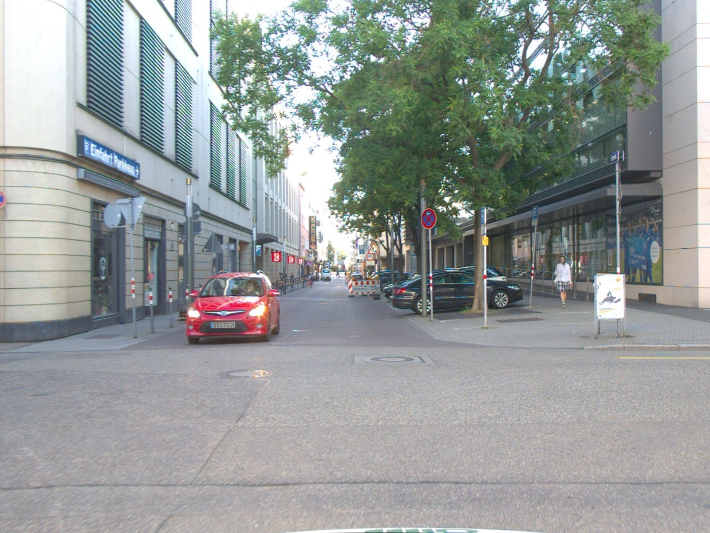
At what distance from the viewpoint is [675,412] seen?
7.20 m

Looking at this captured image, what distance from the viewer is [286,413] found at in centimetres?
749

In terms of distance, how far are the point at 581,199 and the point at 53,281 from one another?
17.7 metres

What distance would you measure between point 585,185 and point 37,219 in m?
19.6

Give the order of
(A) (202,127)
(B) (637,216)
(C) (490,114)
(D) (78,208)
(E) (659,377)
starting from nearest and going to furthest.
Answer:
(E) (659,377), (C) (490,114), (D) (78,208), (B) (637,216), (A) (202,127)

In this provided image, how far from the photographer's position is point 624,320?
692 inches

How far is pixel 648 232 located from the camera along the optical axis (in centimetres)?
2381

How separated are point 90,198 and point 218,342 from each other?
620 centimetres

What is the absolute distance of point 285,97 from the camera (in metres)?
19.9

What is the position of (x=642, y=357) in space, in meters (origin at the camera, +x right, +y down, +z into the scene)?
(4.85, 1.46, 11.90)

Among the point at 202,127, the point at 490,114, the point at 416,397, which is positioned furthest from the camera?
the point at 202,127

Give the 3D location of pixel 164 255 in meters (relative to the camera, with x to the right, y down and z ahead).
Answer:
(-7.21, -0.39, 27.45)

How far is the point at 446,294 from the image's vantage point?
25.1 metres

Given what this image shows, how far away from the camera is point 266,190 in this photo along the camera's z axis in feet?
199

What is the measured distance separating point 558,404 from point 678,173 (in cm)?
1699

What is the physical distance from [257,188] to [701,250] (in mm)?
43199

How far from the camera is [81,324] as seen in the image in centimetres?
1849

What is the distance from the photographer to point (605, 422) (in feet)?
22.6

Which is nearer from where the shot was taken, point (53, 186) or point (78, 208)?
point (53, 186)

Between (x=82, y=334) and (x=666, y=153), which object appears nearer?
(x=82, y=334)

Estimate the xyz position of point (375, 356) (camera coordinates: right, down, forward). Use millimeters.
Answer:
(349, 1437, 12046)

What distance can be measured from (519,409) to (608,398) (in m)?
1.23
